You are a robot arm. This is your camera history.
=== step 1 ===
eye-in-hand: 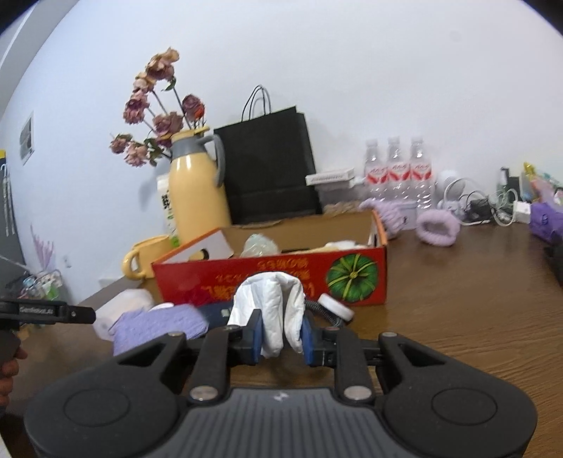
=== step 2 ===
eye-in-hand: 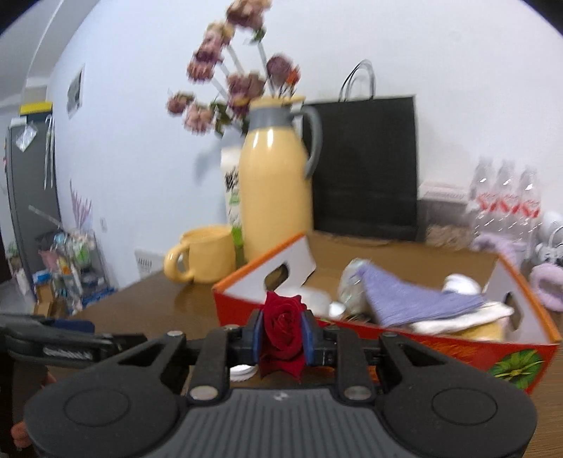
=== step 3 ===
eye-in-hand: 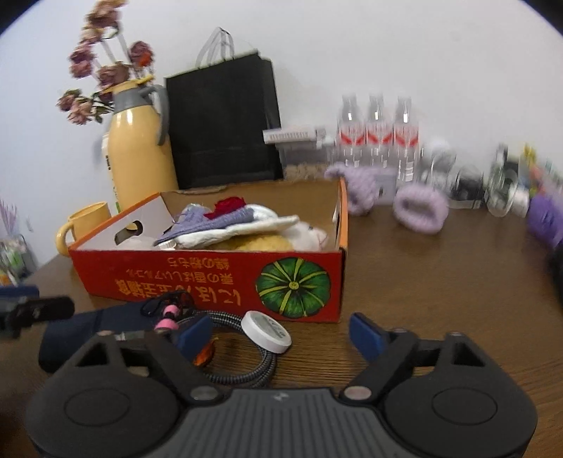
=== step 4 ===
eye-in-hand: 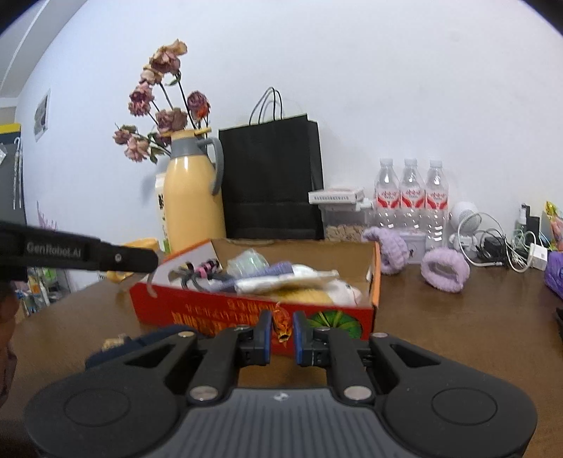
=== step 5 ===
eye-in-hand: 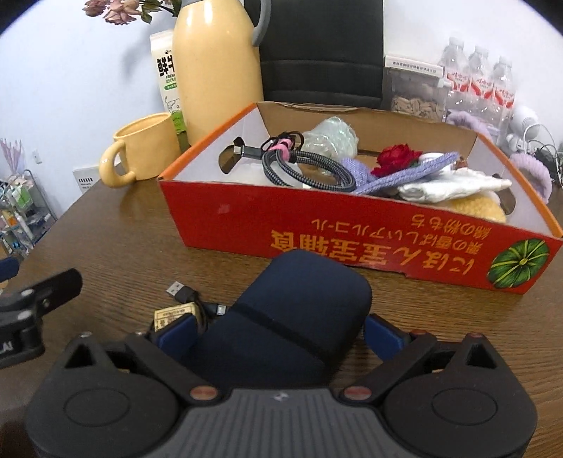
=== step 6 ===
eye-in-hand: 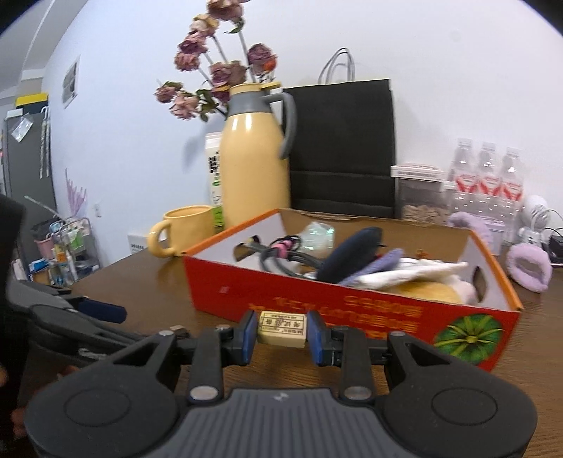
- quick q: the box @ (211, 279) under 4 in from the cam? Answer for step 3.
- no
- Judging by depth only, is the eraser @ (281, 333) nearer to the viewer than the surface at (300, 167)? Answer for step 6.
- yes
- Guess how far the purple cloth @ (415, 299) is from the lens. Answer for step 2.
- The camera is 8.0 in from the purple cloth @ (415, 299).
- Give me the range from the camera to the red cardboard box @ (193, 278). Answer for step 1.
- It's about 13.5 in away.
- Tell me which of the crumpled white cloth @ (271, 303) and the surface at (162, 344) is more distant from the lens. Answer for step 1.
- The crumpled white cloth @ (271, 303) is deeper.
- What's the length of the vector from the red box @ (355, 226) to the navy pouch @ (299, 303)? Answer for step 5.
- 2.4 in
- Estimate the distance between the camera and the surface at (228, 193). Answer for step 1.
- It's roughly 27.9 in from the lens.
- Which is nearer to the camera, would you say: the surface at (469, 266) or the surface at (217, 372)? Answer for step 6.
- The surface at (217, 372) is nearer the lens.
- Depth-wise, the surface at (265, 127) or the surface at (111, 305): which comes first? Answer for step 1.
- The surface at (111, 305), by the look of it.
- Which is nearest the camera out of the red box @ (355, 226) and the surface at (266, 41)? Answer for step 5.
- The red box @ (355, 226) is nearer.
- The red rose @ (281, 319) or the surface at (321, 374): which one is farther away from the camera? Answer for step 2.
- My answer is the surface at (321, 374).
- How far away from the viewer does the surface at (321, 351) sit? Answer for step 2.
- The camera is 3.6 in from the surface at (321, 351).
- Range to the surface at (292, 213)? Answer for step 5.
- Estimated at 6.6 in.
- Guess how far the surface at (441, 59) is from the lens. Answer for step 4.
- The depth is 17.4 in.
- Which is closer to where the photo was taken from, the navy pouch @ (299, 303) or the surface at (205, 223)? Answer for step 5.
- Going with the navy pouch @ (299, 303).
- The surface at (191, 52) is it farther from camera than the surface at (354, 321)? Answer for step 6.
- yes
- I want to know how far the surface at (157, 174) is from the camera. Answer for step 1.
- 34.5 in, roughly.
